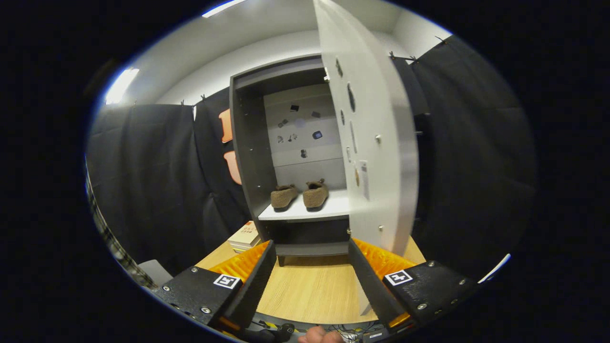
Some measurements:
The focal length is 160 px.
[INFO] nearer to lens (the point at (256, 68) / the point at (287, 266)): the point at (256, 68)
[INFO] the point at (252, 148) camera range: 22.8 in
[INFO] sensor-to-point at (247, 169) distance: 20.9 in
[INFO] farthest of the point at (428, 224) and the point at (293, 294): the point at (428, 224)
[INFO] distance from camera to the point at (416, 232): 33.2 in
